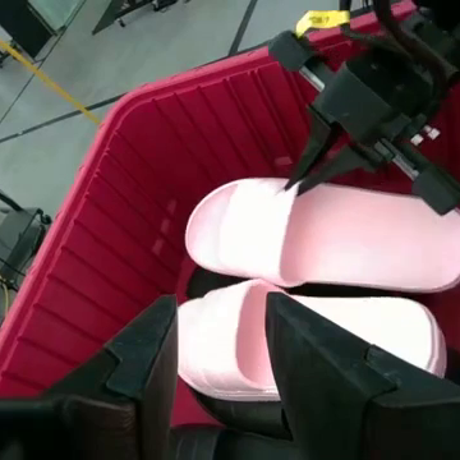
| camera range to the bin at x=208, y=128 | 46.5 centimetres |
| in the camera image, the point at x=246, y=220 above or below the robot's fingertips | above |
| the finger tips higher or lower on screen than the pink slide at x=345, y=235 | lower |
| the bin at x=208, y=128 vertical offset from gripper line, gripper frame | up 0.9 centimetres |
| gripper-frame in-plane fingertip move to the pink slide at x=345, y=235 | right 13.9 centimetres, down 7.3 centimetres |
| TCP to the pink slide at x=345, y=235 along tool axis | 25.4 centimetres |
